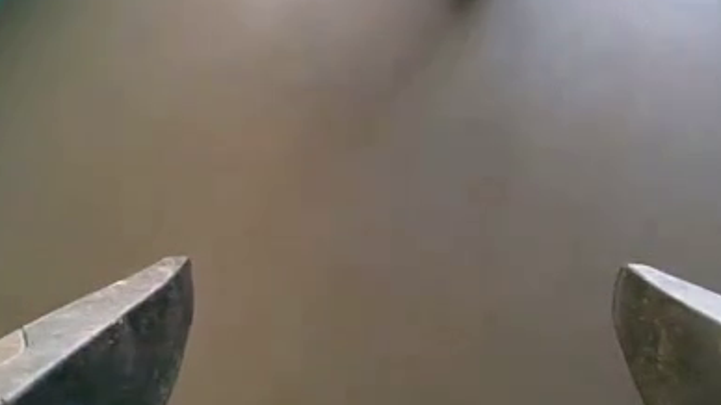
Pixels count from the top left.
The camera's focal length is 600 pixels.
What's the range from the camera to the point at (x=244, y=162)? ~8.9 inches
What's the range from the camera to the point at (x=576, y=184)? ~8.9 inches
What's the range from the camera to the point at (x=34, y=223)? ~8.4 inches
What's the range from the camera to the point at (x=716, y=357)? ~3.2 inches
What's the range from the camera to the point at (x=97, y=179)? ~8.8 inches
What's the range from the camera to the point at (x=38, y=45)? ~9.8 inches
